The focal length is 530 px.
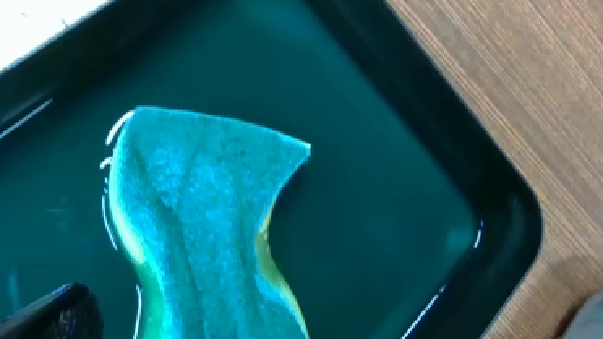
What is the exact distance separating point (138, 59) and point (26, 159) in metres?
0.055

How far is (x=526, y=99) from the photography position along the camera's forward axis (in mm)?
280

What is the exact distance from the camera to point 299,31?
237 millimetres

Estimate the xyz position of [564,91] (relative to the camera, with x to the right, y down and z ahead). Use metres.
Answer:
(0.155, -0.045, 0.290)

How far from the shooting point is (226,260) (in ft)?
0.613

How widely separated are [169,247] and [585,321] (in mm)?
225

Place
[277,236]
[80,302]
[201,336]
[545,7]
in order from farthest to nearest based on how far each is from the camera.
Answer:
1. [545,7]
2. [277,236]
3. [201,336]
4. [80,302]

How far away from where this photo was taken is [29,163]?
0.665 feet

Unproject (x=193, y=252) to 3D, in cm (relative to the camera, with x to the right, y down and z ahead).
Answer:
(-3.5, 2.7, 18.5)

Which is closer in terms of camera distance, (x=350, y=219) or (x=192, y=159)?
(x=192, y=159)

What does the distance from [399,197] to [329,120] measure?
1.93 inches

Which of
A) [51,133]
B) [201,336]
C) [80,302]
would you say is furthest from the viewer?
[51,133]

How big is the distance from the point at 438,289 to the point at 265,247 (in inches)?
3.86

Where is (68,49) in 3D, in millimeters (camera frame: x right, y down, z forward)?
(-77, -40, 182)

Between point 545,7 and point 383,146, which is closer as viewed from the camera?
point 383,146

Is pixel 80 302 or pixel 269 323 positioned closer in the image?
pixel 80 302

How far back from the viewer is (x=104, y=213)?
20.9 centimetres

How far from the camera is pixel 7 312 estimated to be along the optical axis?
0.651 ft

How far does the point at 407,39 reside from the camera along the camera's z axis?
21.2cm

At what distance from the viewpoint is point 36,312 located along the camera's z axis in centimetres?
8.8

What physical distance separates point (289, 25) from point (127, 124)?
3.52 inches

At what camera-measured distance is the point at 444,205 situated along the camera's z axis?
253 millimetres

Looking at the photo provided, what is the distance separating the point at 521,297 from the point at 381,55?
0.146 m
